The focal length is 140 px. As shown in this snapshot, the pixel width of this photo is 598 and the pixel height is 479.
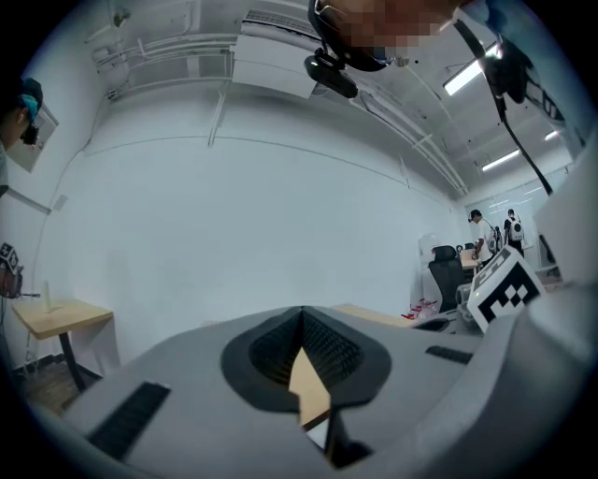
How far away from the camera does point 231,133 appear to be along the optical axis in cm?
84.4

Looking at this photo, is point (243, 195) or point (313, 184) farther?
point (313, 184)

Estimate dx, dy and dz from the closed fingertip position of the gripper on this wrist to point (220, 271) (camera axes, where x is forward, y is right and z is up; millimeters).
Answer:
(554, -411, -116)

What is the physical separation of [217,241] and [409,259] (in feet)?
5.474

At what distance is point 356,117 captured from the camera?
4.948 ft

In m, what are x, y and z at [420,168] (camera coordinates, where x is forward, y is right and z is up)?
(1.954, 2.222, 1.292)

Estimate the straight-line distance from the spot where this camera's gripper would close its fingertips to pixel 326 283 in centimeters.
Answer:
78.9

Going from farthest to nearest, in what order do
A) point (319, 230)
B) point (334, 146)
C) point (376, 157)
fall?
point (376, 157) > point (334, 146) > point (319, 230)

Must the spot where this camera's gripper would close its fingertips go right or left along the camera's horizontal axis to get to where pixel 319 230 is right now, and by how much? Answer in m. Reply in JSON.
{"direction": "right", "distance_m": 0.123}

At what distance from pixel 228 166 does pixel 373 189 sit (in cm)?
124.3

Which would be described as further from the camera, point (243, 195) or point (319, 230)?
point (319, 230)

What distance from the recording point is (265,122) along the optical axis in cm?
97.4

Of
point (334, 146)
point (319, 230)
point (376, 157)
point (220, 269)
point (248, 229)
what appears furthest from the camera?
point (376, 157)

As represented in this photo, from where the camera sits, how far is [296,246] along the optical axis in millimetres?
836

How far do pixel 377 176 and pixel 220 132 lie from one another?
149.6 centimetres

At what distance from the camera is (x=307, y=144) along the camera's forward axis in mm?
1061

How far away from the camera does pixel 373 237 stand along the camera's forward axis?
107.6 cm

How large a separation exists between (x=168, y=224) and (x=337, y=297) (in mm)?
1095

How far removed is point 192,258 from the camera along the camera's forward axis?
625 millimetres

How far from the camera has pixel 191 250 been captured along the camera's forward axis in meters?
0.630

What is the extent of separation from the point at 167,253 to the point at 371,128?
8.585ft

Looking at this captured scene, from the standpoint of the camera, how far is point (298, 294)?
2.546 ft

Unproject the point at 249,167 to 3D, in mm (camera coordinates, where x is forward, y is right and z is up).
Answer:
(838, -321, 466)

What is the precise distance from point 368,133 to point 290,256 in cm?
194.4

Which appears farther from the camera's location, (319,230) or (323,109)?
(323,109)

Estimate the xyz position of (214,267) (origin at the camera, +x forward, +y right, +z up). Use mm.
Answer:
(657, -436, -145)

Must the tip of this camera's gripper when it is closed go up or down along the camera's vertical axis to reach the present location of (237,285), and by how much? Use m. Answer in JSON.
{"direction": "down", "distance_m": 0.189}
